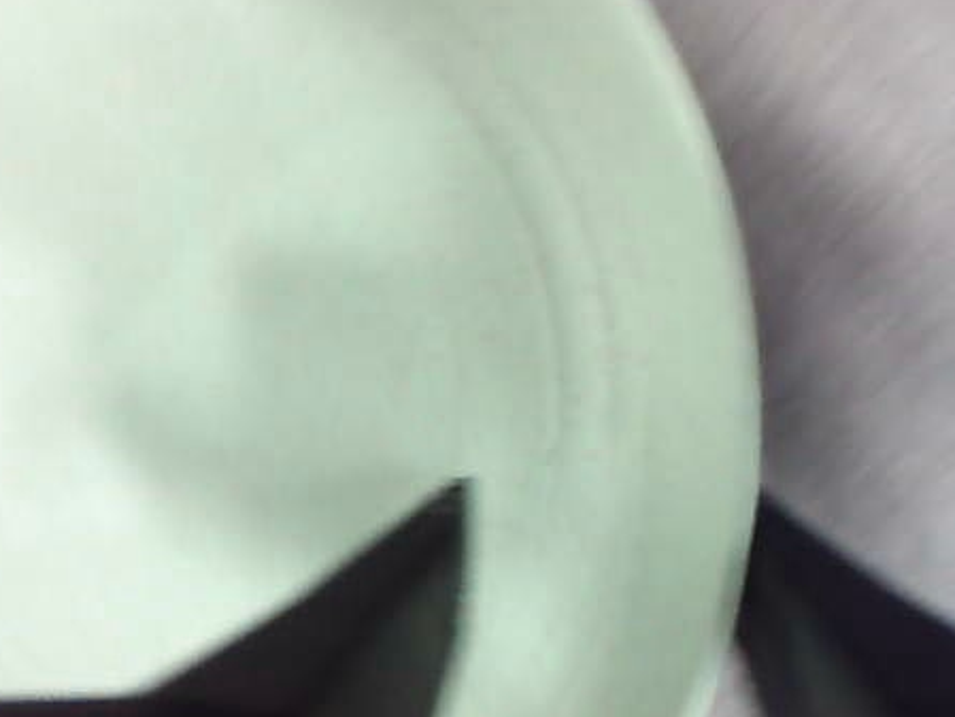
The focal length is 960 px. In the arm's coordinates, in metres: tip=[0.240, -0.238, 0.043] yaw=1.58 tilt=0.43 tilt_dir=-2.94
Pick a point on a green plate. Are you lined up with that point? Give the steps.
Green plate: pixel (317, 211)
Going straight down, the gripper lands at: (599, 504)
Gap right in the picture ≈ -0.050 m
Gap up in the picture ≈ 0.046 m
Picture right, in the arm's axes = (cos(yaw), sin(yaw)) = (cos(1.58), sin(1.58)) = (-0.009, 1.000)
Picture up, in the arm's axes = (-sin(yaw), cos(yaw)) = (-1.000, -0.009)
Move = gap right * picture right + gap up * picture up = -0.050 * (-0.009, 1.000) + 0.046 * (-1.000, -0.009) = (-0.046, -0.050) m
Goal = tip + move = (0.240, -0.238) + (-0.046, -0.050) = (0.194, -0.288) m
Distance to move = sqrt((-0.046)^2 + (-0.050)^2) = 0.068 m
Lined up (within 0.02 m)? 0.068 >= 0.02, so no
